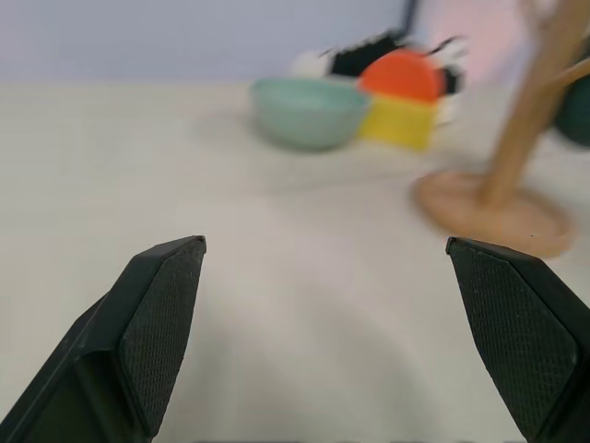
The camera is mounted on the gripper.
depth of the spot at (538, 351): 65mm
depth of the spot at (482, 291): 85mm
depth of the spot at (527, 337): 69mm
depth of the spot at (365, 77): 442mm
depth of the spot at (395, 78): 432mm
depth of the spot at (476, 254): 87mm
